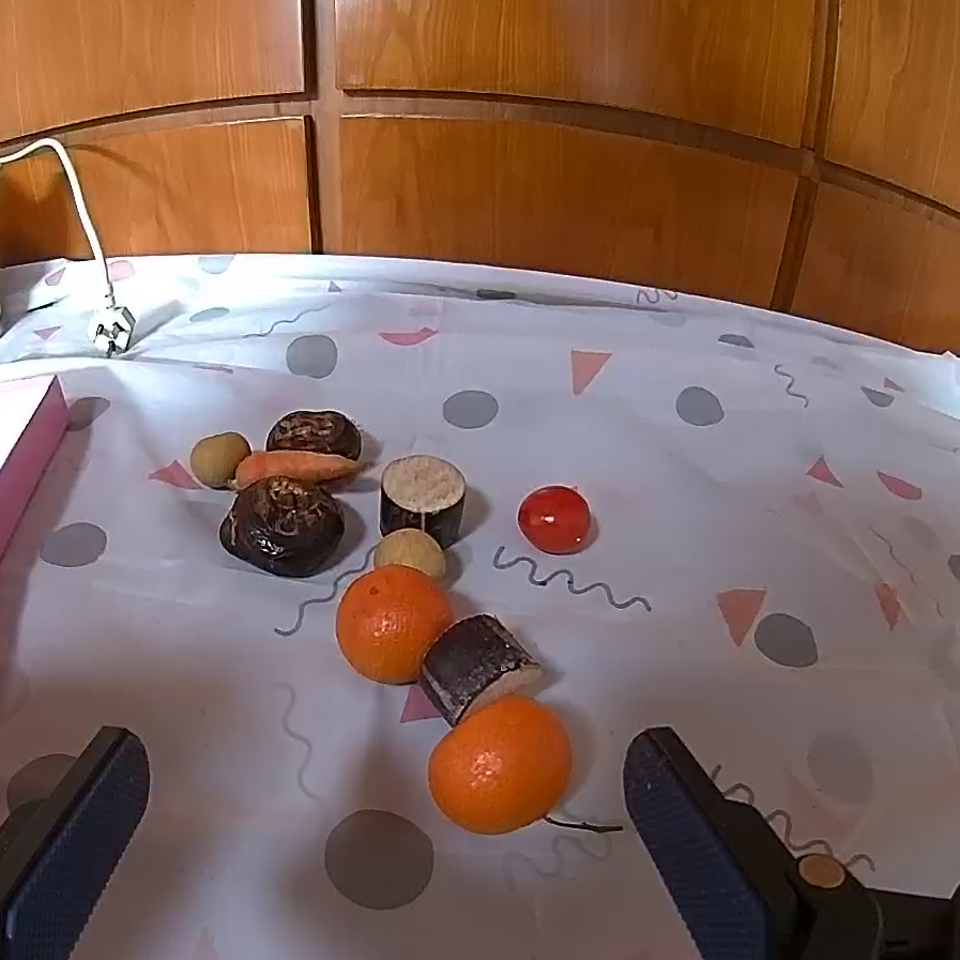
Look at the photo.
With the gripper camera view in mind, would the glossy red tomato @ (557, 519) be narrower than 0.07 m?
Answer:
yes
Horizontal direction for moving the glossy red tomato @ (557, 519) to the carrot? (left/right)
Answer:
left
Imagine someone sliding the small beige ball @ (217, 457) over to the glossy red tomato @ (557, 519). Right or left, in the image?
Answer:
right
